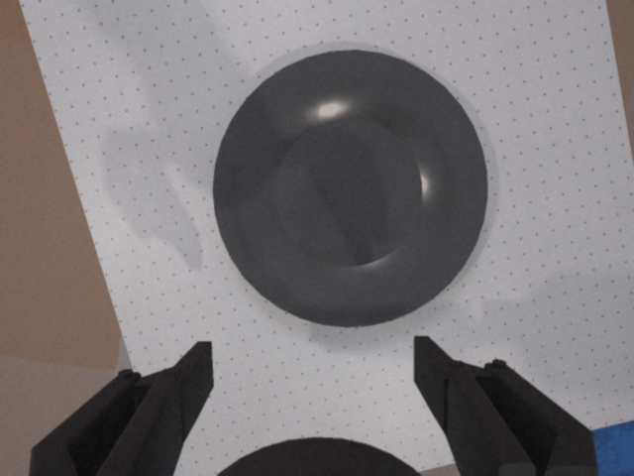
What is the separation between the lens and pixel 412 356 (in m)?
0.23

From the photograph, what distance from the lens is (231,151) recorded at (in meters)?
0.21

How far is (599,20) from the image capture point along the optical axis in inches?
8.52

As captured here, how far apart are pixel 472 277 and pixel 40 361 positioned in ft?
0.87

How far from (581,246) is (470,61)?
127mm

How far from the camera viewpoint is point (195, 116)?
0.22 meters

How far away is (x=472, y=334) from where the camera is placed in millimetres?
233

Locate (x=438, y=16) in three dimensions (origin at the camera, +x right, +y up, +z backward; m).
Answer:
(0.068, 0.124, -0.215)

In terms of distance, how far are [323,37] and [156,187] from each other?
12.8 centimetres

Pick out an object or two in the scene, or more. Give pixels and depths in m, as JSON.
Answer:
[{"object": "plate", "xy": [350, 188], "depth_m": 0.220}]

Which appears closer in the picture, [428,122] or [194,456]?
[428,122]

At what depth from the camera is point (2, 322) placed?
0.755ft

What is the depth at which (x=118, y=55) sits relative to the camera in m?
0.22

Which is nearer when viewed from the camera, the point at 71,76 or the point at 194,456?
the point at 71,76

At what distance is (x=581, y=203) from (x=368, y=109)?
13.8 cm

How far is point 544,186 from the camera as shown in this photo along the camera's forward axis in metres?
0.23

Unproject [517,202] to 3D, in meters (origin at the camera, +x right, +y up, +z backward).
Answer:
(0.118, 0.021, -0.226)
